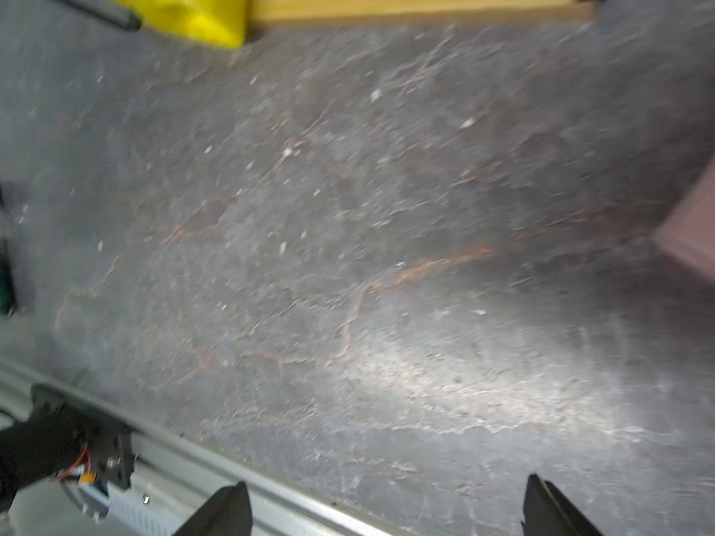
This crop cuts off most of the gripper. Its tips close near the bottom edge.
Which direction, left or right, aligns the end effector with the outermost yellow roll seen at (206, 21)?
Left.
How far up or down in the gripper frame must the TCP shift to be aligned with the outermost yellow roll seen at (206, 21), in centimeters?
Up by 13.5 cm.
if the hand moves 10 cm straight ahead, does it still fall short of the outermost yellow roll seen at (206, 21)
Yes.
